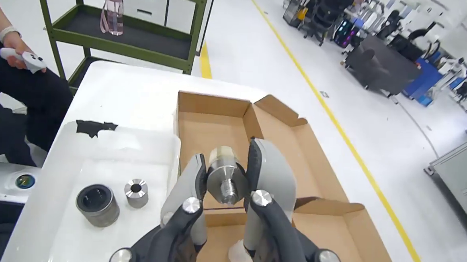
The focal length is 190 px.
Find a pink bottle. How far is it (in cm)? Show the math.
Location: (113, 11)
Edge pixels: (101, 11), (123, 11)
Size in pixels = 123 - 101 = 22 px
True size ≈ 10.3 cm
Distance = focal length * true size / size in pixels = 190 * 10.3 / 22 = 89.0 cm
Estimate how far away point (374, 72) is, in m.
2.774
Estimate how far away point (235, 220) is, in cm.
38.2
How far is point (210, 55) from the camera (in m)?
1.987
